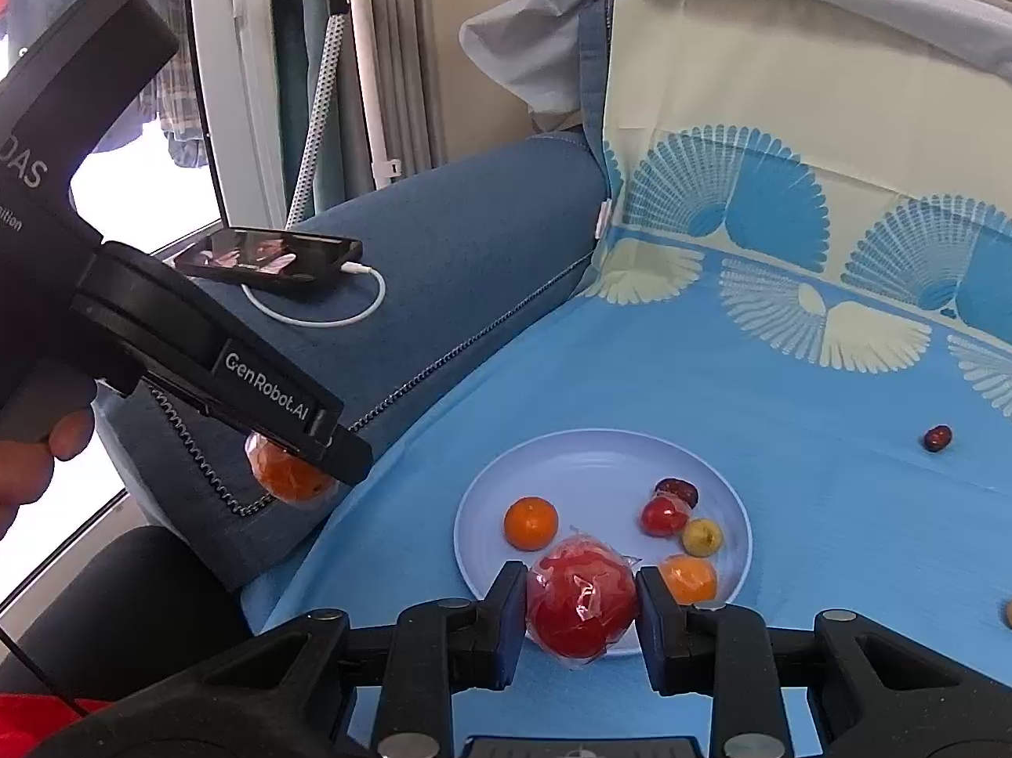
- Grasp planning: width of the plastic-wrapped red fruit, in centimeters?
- Just about 2.7 cm.
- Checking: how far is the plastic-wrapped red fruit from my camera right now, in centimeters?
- Estimated at 12.2 cm.
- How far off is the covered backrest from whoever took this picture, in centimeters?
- Roughly 54.3 cm from the viewpoint.
